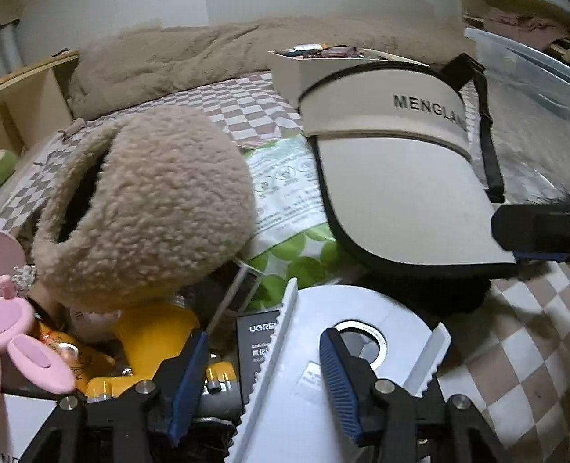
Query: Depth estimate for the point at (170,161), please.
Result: 11.8 centimetres
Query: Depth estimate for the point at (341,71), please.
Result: 18.3 centimetres
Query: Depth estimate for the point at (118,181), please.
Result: 10.3 centimetres
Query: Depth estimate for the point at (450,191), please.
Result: 13.7 centimetres
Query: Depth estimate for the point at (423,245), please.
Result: 12.7 centimetres
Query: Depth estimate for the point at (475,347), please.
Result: 14.8 centimetres
